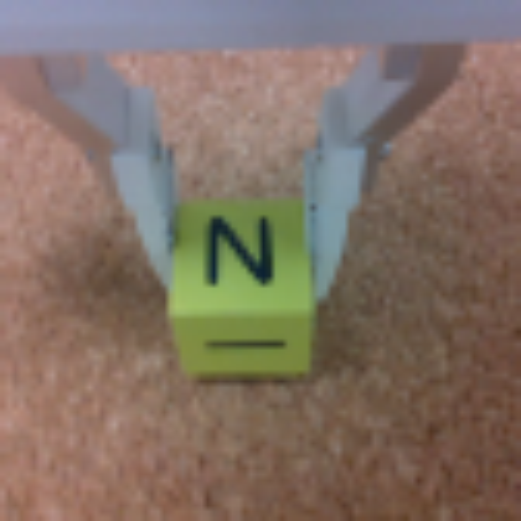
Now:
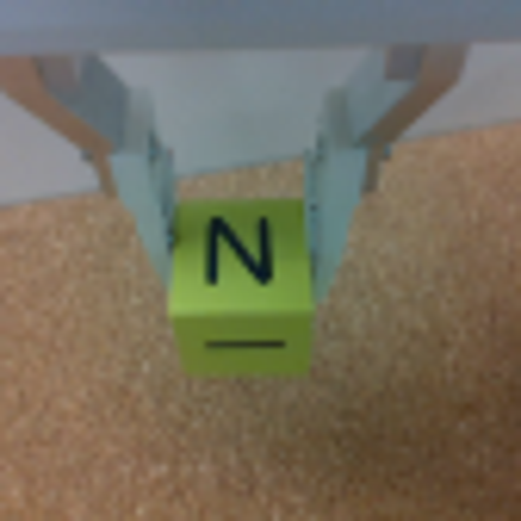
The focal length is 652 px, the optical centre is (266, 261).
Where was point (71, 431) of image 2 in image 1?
[15, 291]
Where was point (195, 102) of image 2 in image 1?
out of view
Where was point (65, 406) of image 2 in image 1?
[11, 255]
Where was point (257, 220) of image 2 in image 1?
moved
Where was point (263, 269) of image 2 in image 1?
moved
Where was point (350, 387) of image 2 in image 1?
[470, 250]
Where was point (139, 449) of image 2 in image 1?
[118, 324]
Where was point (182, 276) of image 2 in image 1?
moved
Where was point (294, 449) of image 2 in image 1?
[372, 339]
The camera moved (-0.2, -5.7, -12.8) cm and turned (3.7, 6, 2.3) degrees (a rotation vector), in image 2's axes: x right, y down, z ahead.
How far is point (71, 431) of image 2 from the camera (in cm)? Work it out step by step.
Match in image 1: (15, 291)
Lens distortion: small
Corrected for the turn = (15, 291) rotated by (-3.7, -6, -2.3) degrees = (-66, 348)
Parallax in x = -66 - 71 = -137 px
Pixels from centre = -66 - 266 = -332 px
Depth = (focal length * move right - pixels from centre * move ahead) / parallax = (652 * (-0.2) - (-332) * (-12.8)) / (-137) = (-130.4 - 4249.6) / (-137) = -4380 / (-137) = 32.0 cm
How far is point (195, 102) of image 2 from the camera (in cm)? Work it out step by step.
Match in image 1: out of view, so can't triangulate
Estimated depth ~ 38.7 cm
